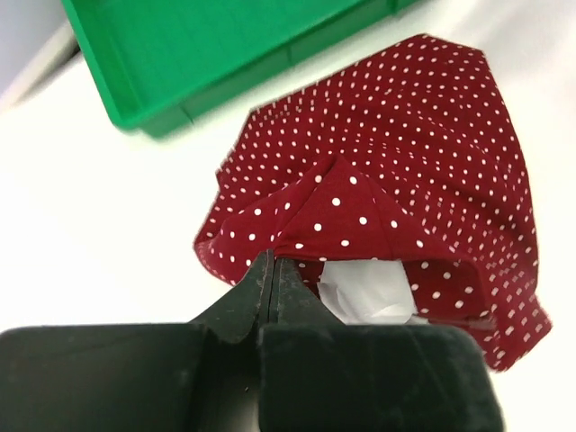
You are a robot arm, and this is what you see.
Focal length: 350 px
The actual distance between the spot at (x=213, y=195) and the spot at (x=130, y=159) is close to 108 mm.
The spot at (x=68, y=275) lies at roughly 362 mm from the camera.
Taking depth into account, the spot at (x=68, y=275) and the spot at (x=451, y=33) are 485 mm apart.
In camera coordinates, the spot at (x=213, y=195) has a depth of 365 mm.
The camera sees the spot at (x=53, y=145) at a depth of 403 mm.
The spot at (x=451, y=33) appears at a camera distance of 380 mm.
